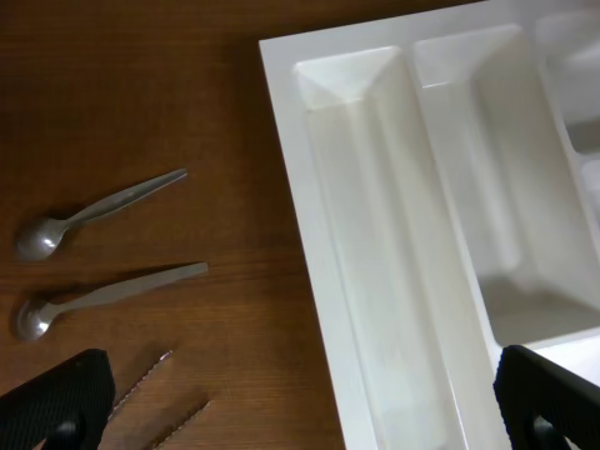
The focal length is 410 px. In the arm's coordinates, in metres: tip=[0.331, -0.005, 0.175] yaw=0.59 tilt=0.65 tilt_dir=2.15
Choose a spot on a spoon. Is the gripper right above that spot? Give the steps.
Spoon: pixel (40, 236)
Spot straight below the gripper: (303, 328)
Gap right in the image ≈ -0.180 m
Gap up in the image ≈ 0.060 m
Image right, in the arm's axes = (cos(yaw), sin(yaw)) = (cos(0.59), sin(0.59)) = (0.831, 0.556)
Image up, in the arm's axes = (-sin(yaw), cos(yaw)) = (-0.556, 0.831)
Move = gap right · image right + gap up · image up = -0.180 · (0.831, 0.556) + 0.060 · (-0.556, 0.831) = (-0.183, -0.050) m
Goal = tip + move = (0.331, -0.005) + (-0.183, -0.050) = (0.148, -0.055) m
Distance to move = √((-0.183)² + (-0.050)²) = 0.190 m
Lined up (within 0.02 m)? 0.190 ≥ 0.02, so no
